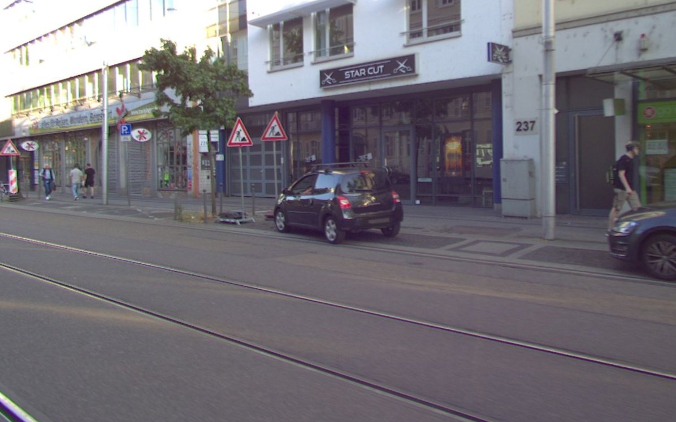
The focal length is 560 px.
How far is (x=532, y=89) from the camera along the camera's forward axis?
13516mm

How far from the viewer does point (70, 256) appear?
401 inches

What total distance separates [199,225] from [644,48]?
39.0 feet

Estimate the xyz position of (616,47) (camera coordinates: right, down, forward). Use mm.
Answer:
(6204, -3520, 12063)

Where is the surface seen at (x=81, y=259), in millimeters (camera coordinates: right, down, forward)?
(-4383, 780, 9961)

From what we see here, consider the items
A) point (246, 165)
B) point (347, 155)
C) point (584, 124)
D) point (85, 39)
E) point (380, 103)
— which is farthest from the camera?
point (85, 39)

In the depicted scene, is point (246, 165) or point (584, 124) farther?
point (246, 165)

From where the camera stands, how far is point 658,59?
1156cm

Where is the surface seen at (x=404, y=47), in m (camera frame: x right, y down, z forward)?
(1.98, -4.65, 16.18)

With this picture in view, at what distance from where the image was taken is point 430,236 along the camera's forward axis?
12.1 metres

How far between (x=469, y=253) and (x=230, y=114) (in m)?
8.77

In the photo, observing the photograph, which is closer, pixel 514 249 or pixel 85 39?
pixel 514 249

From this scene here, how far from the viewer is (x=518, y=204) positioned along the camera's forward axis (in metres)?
13.7

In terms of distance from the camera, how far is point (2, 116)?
136 ft

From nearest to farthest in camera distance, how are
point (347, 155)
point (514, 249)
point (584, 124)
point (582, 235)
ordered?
point (514, 249), point (582, 235), point (584, 124), point (347, 155)

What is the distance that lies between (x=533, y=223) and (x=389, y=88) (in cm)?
616

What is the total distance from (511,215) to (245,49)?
1362 cm

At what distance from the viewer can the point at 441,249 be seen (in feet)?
34.5

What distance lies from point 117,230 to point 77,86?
21.5 metres

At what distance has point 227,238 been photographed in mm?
12800

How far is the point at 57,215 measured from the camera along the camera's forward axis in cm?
2146

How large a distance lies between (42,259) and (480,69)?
427 inches

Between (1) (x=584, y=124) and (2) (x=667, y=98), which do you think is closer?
(2) (x=667, y=98)
